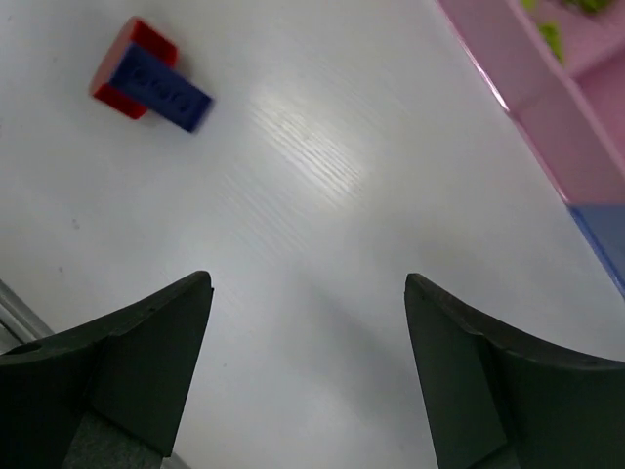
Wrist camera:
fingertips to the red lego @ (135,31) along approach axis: 17.6 centimeters
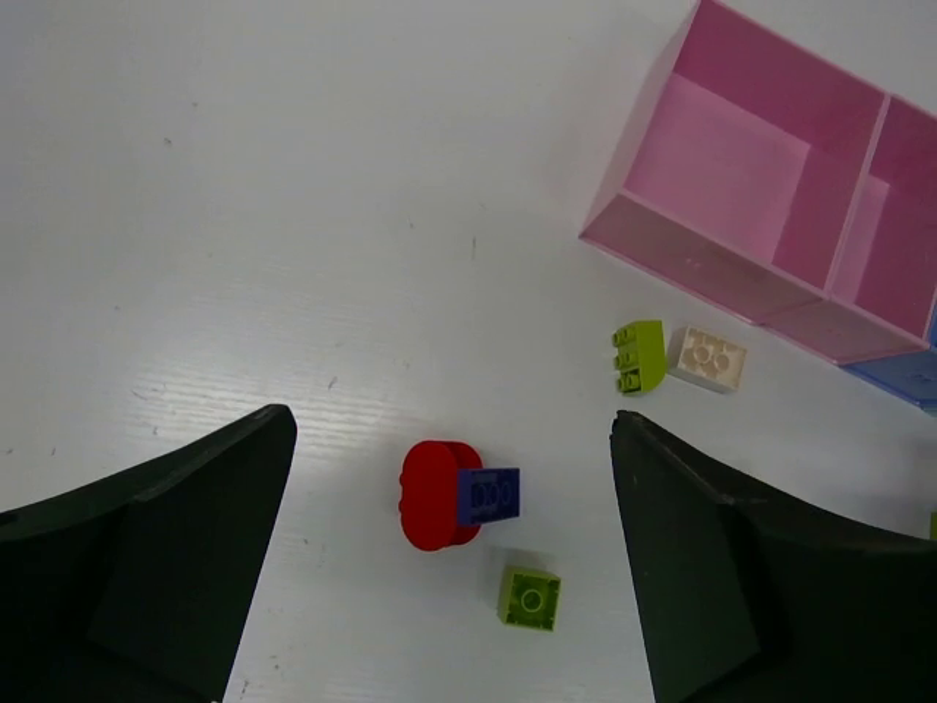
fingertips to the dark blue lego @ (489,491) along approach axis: 7.5 centimeters
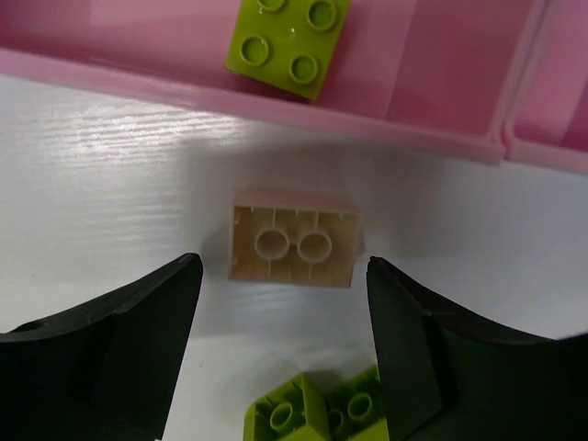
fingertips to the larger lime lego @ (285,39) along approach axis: 3.4 centimeters
